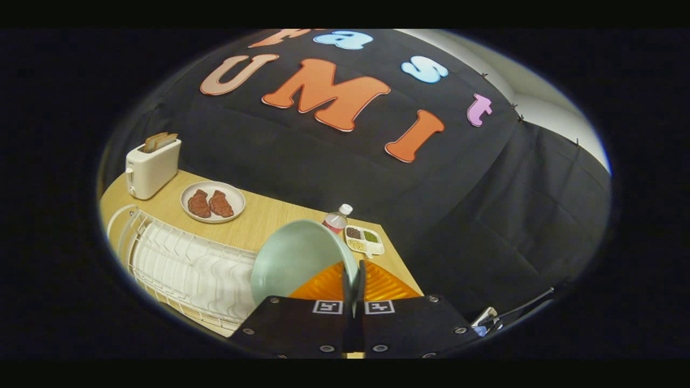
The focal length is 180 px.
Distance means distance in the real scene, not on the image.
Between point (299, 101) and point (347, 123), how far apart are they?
0.602 ft

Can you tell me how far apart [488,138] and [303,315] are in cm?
106.7

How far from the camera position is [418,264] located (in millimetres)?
990

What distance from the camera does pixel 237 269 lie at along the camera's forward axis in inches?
11.65

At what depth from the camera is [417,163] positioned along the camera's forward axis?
69.6cm

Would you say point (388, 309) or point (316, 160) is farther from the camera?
point (316, 160)

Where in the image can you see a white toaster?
(151, 167)

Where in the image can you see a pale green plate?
[294, 258]

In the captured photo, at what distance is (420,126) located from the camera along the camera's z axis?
59.5 centimetres

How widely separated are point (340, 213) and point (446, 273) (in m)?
0.809

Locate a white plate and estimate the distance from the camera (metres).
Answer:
(213, 202), 0.393 metres

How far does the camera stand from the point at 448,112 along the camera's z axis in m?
0.571

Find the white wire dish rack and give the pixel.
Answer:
[183,269]

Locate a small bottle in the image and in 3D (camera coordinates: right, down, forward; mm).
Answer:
[337,218], at (-31, 51, 444)

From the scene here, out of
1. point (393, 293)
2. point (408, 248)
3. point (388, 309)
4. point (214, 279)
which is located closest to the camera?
point (388, 309)

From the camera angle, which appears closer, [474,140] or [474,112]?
[474,112]

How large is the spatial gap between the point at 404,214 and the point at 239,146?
2.649 ft

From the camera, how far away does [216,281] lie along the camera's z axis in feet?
0.775

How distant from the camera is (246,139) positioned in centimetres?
49.1

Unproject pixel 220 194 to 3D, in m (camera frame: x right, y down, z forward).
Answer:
(-0.392, -0.022, 0.432)

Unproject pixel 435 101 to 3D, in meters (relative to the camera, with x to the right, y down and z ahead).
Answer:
(0.345, -0.459, 0.535)

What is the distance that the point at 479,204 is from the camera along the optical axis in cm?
76.4
